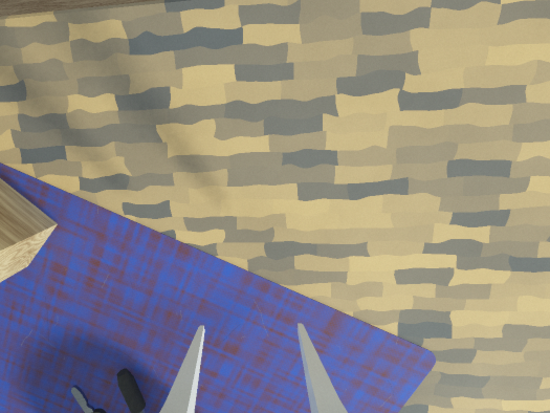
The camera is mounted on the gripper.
Input: Do you think the plug near 132,394 or pixel 303,68 is closer to the camera?
Output: Pretty sure it's pixel 303,68.
Input: What is the distance between the camera and pixel 545,133?
Output: 161mm or so.
Input: Would pixel 474,409 be more than 360mm from the camera in this shot? Yes or no?
Output: no
